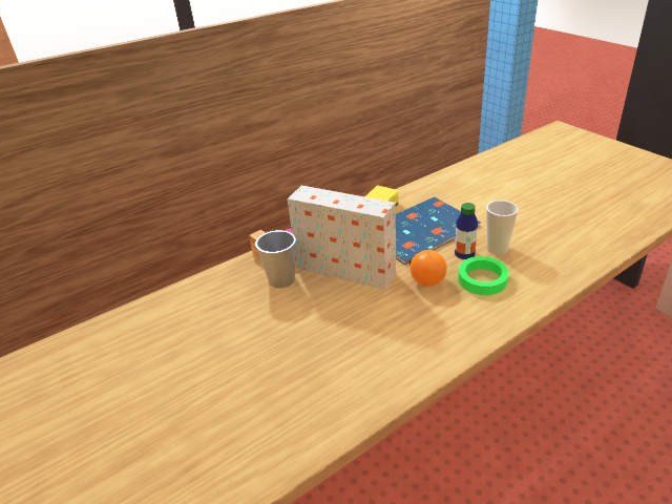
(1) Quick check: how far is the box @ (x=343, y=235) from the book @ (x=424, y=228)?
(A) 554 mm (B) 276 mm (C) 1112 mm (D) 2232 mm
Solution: (B)
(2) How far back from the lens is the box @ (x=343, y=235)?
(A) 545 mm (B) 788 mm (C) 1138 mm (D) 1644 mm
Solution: (C)
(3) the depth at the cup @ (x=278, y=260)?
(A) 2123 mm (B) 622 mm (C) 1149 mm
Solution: (C)
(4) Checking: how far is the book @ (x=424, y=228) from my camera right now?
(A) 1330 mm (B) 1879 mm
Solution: (A)
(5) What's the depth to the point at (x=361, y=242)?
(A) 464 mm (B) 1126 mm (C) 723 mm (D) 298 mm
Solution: (B)
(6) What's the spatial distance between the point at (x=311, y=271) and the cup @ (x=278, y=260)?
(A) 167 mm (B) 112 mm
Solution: (B)
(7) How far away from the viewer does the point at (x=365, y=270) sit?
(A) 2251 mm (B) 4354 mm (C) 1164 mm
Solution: (C)
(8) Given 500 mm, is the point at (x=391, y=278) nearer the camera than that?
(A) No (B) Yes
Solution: (A)
